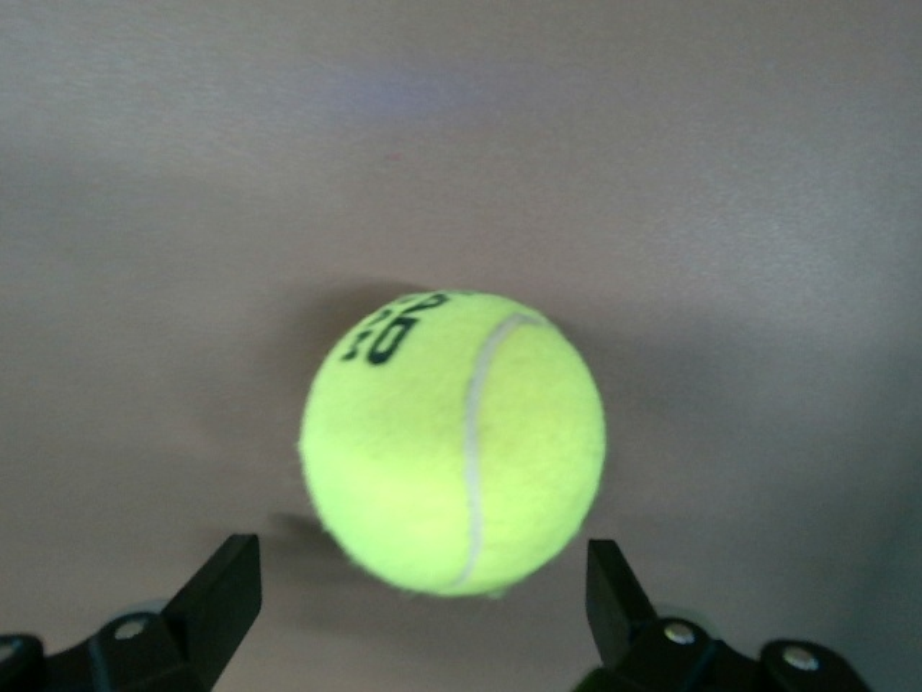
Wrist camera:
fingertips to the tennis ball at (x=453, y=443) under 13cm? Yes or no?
yes
